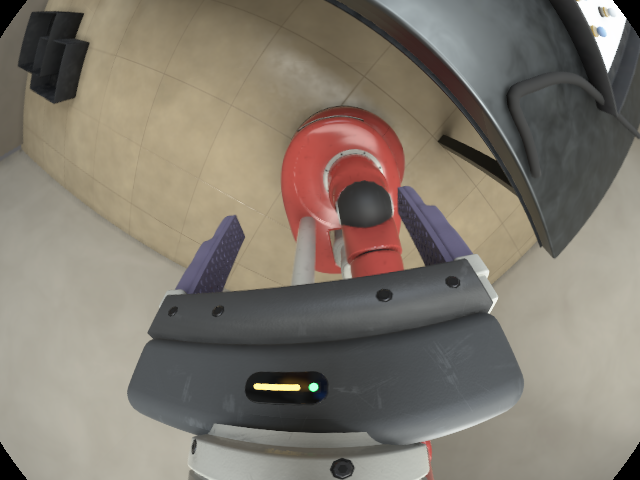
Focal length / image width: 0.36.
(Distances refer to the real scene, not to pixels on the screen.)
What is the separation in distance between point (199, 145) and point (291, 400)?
1124mm

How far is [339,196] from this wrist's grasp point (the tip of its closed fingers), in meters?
0.31

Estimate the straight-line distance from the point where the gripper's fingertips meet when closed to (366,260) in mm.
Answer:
233

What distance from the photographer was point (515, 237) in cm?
119.8

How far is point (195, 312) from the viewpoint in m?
0.07

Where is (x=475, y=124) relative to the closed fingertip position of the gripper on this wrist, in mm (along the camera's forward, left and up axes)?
(114, -245, 162)

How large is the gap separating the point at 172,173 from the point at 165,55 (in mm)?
606

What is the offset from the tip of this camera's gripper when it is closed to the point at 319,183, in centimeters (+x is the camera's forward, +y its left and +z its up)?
(46.0, -0.1, 13.6)

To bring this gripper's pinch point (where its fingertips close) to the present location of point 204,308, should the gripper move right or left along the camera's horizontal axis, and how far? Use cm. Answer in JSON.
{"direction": "left", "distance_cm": 3.5}

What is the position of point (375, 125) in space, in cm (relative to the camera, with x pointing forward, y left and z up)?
(71.5, -19.5, 40.2)

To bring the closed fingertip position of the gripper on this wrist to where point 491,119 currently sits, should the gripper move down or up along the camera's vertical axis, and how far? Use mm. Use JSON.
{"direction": "up", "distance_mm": 140}

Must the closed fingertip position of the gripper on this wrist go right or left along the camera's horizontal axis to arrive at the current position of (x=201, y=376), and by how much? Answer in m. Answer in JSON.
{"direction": "left", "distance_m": 0.028}

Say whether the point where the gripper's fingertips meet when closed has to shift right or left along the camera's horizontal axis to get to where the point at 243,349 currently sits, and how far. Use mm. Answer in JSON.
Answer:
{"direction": "left", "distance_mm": 17}

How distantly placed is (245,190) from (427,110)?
91.8 centimetres

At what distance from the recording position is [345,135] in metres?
0.53

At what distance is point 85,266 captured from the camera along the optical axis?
0.84m

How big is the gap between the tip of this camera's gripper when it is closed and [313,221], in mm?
514

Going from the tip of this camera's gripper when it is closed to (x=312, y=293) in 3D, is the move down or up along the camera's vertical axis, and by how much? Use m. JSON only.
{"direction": "down", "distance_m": 0.034}

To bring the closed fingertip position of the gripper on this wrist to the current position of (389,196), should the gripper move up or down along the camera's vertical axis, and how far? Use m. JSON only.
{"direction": "up", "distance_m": 0.068}

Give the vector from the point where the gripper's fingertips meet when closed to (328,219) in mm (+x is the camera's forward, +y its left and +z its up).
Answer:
(529, -28, 43)
